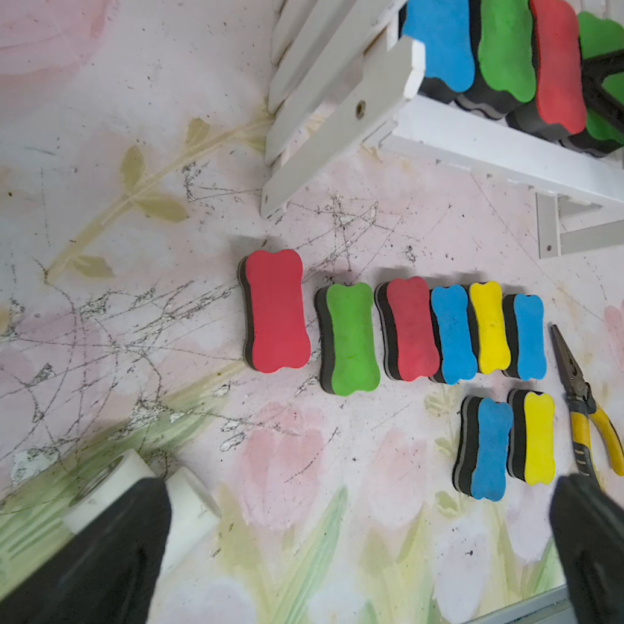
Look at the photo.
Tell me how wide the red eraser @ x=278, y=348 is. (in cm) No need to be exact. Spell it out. Three centimetres
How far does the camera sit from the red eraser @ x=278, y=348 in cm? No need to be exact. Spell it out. Twenty-five centimetres
